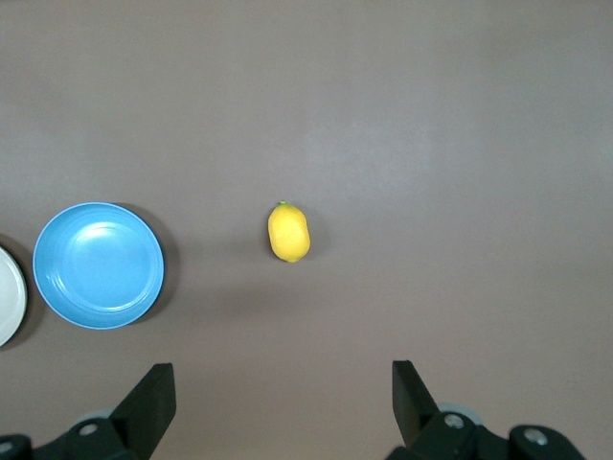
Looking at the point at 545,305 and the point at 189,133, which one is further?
the point at 545,305

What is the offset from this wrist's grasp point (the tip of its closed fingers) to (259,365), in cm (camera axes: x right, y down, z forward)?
(-7.1, 16.1, 44.5)

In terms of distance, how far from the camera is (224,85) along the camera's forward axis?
568 mm

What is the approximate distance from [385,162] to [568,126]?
29.9 cm

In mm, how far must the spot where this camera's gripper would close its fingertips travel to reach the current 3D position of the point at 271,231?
388

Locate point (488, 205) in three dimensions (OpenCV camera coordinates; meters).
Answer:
(0.290, -0.042, 0.593)

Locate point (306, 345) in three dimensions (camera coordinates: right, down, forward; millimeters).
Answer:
(-4, 187, 608)

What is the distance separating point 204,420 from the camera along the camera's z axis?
61.5 cm

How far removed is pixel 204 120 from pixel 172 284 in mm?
264

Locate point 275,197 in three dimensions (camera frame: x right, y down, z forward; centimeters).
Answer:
(-5.3, -5.3, 58.6)

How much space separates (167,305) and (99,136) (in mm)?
285

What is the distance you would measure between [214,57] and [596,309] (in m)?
0.742

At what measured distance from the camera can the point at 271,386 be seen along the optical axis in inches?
24.12

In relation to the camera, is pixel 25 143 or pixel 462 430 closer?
pixel 462 430

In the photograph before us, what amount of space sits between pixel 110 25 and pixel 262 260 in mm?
426

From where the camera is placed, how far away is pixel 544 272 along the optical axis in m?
0.605

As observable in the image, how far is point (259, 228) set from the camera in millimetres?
589

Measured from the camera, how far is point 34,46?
0.557 m

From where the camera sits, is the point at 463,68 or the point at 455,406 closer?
the point at 463,68

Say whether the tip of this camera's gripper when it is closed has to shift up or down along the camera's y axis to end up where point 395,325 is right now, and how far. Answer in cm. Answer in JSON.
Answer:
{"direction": "down", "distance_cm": 9.4}

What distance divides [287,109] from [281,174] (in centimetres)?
10.1

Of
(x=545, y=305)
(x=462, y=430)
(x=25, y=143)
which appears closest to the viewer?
(x=462, y=430)

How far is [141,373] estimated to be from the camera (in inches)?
23.87

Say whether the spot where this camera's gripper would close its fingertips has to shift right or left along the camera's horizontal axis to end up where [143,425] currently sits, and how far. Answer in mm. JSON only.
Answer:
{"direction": "left", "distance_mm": 43}

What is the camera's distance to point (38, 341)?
0.598 m

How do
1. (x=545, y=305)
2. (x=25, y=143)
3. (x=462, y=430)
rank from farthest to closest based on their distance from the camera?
1. (x=545, y=305)
2. (x=25, y=143)
3. (x=462, y=430)

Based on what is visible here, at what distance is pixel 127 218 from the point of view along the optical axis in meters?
0.568
